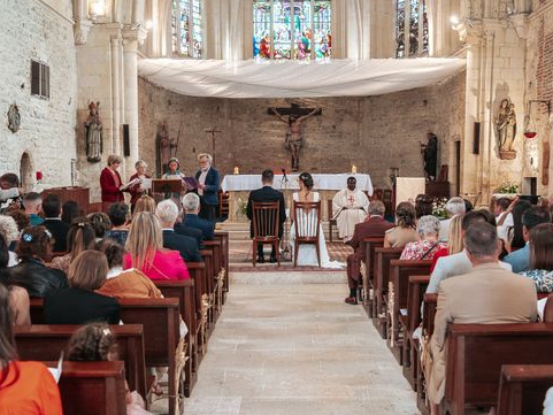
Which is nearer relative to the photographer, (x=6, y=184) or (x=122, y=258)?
(x=122, y=258)

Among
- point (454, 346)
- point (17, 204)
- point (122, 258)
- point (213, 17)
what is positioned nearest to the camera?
point (454, 346)

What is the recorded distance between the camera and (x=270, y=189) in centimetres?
979

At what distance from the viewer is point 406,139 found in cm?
2094

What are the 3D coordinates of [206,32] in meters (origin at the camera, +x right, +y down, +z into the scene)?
(-2.44, -6.08, 22.15)

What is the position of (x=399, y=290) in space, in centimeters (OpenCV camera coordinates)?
(106, 71, 548)

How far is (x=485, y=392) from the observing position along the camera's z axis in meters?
3.29

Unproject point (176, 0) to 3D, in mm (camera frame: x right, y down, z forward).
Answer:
(-3225, -6678, 20558)

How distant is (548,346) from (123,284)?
8.33 feet

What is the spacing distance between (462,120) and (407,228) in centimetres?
1019

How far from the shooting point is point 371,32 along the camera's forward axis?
2173cm

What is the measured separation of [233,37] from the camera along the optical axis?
22333 millimetres

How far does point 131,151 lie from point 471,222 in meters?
11.9

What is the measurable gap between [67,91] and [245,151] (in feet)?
33.3

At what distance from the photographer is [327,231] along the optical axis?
592 inches

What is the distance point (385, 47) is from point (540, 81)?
358 inches

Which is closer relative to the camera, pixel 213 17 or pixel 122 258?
pixel 122 258

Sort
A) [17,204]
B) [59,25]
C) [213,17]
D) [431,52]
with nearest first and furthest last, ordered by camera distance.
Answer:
[17,204] → [59,25] → [431,52] → [213,17]

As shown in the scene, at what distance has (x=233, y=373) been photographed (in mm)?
5305

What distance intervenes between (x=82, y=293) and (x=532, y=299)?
2.43 meters

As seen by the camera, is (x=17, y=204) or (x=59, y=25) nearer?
(x=17, y=204)

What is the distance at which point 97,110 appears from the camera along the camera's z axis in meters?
14.1

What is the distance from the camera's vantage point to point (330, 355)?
573 centimetres
